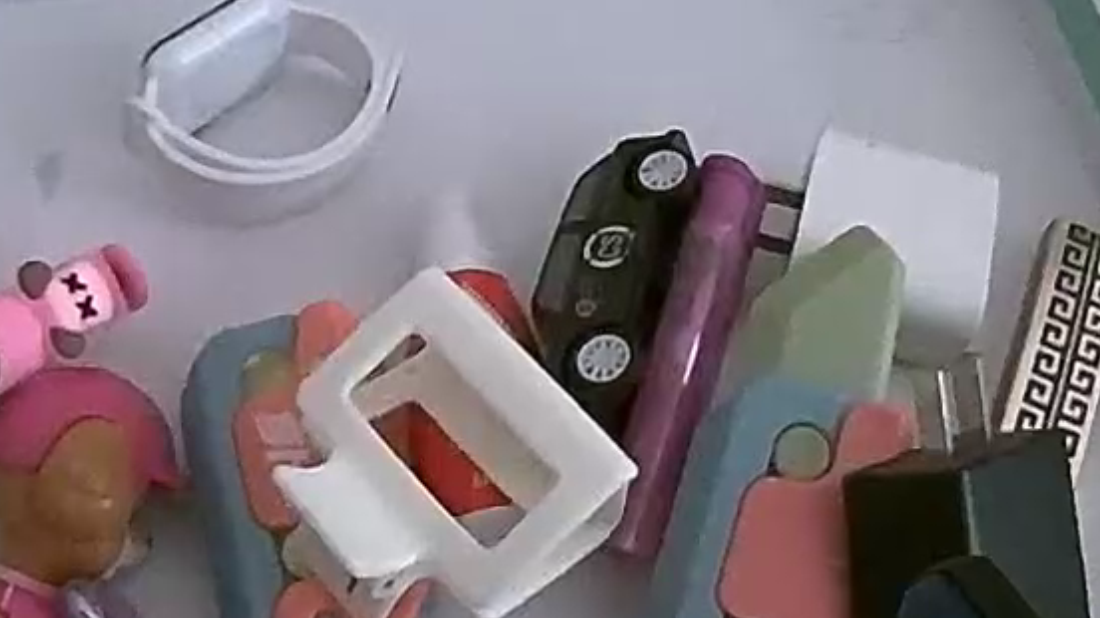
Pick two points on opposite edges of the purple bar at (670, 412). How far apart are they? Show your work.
Actual size ~ 8.0 cm
Opposite edges: (627, 557), (745, 162)
Size in the image = sqrt((745 - 627)**2 + (557 - 162)**2) = 412 px
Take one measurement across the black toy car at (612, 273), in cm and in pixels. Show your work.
Actual size ~ 2.5 cm
Opposite edges: (544, 253), (668, 290)
Size in the image = sqrt((668 - 544)**2 + (290 - 253)**2) = 129 px
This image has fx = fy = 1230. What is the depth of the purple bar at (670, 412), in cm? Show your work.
Distance from the camera = focal length * actual size / size in the image = 1230 * 8.0 / 412 = 23.9 cm
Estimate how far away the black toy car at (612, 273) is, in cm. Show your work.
Distance from the camera = focal length * actual size / size in the image = 1230 * 2.5 / 129 = 23.8 cm
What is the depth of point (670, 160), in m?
0.240
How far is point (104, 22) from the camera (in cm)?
32.3
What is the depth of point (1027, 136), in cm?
27.5
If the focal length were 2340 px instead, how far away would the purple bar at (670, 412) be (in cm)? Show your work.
Distance from the camera = focal length * actual size / size in the image = 2340 * 8.0 / 412 = 45.4 cm
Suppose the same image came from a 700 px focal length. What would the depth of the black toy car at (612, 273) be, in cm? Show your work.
Distance from the camera = focal length * actual size / size in the image = 700 * 2.5 / 129 = 13.6 cm
